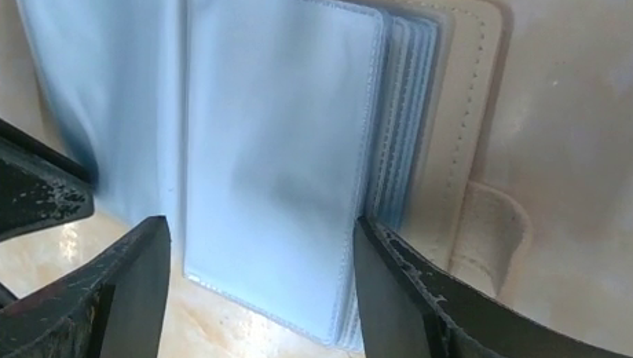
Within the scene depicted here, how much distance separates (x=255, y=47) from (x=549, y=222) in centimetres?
8.3

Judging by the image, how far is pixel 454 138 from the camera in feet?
0.463

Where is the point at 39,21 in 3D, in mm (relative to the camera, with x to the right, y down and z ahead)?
(-95, -54, 195)

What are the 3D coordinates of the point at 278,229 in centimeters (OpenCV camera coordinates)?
(-1.1, 1.4, 17.0)

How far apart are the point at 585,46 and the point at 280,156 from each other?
3.06 inches

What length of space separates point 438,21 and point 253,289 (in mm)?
98

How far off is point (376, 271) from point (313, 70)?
0.054 metres

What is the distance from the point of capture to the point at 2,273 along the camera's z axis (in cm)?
29.2

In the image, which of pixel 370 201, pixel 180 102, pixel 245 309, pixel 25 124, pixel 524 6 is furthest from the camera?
pixel 25 124

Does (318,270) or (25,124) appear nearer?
(318,270)

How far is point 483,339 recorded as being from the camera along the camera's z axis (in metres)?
0.078

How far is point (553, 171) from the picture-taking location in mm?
132

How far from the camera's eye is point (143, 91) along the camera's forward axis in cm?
18.1

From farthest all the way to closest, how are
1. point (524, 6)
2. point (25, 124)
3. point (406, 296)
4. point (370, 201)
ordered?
point (25, 124), point (370, 201), point (524, 6), point (406, 296)

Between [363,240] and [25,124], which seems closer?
[363,240]

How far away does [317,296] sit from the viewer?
6.76 inches

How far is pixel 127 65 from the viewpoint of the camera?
181 millimetres

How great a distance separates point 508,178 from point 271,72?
0.063 meters

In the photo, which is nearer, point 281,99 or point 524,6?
point 524,6

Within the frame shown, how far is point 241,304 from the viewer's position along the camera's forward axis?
193 mm

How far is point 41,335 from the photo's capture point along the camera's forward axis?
0.075 m

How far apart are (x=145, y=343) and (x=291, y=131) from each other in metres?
0.065

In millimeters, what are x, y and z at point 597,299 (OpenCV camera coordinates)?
(62, 26, 137)
